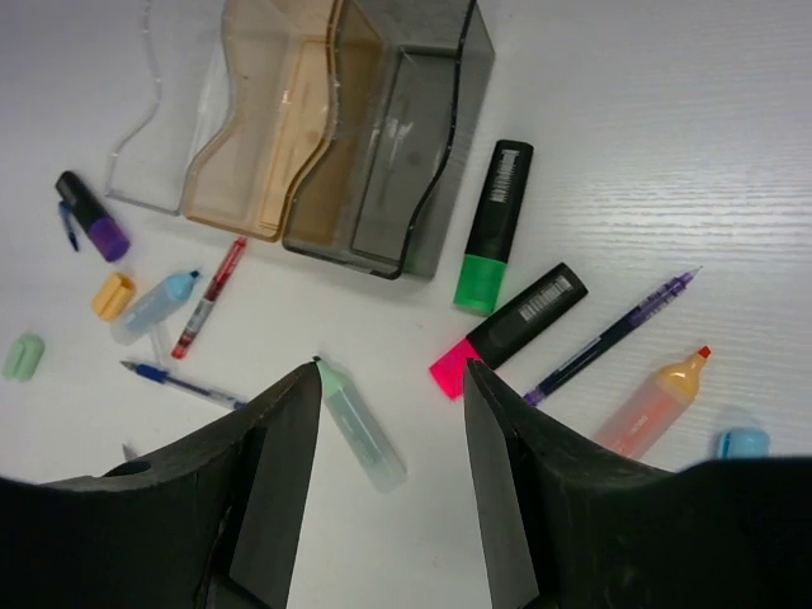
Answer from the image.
> Which sits further from the lens, the green marker at <373, 451> or the blue pen at <156, 374>? Return JSON.
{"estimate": "blue pen"}
> Give the depth of the purple pen at <673, 288> relative to the camera. Measure in mm. Return JSON.
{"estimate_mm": 270}
